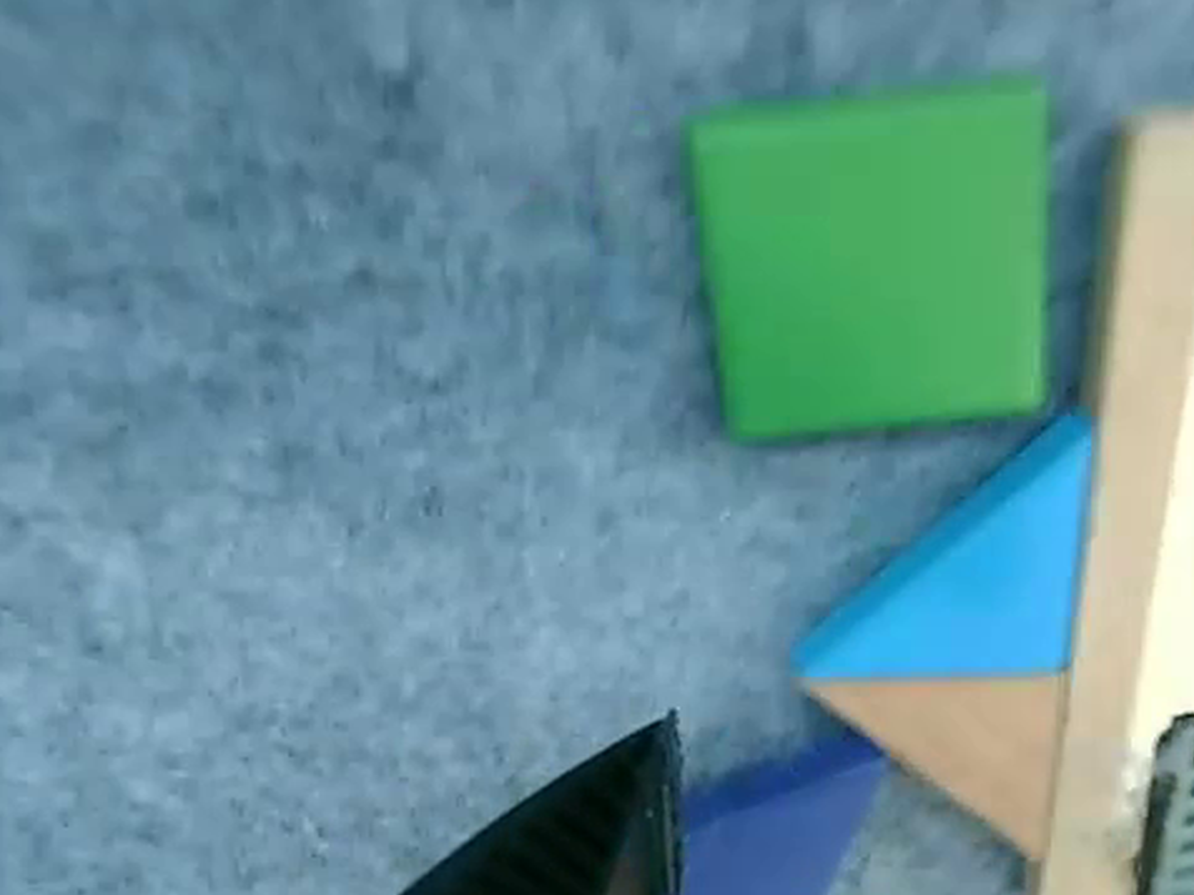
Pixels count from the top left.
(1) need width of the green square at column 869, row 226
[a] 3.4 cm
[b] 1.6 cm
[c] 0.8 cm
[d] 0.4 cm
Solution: [a]
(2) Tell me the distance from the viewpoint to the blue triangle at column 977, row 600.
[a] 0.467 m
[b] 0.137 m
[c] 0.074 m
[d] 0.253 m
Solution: [b]
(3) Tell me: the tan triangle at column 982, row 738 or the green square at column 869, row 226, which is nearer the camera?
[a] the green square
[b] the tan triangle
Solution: [a]
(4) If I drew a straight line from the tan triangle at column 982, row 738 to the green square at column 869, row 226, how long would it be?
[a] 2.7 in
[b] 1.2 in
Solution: [a]
